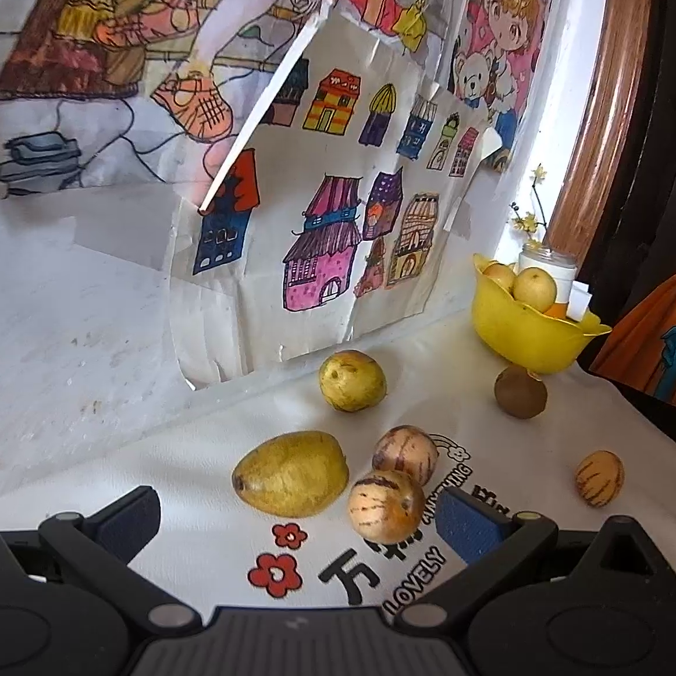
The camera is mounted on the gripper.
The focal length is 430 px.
If the image were rotated 90 degrees counterclockwise, would the yellow pear at 291,474 be below or above the kiwi at 520,391?
below

Claim one: the yellow pear at 291,474 sits left of the small striped melon at 599,479. Claim two: the yellow pear at 291,474 sits right of the small striped melon at 599,479. Which claim is false, the second claim or the first claim?
the second claim

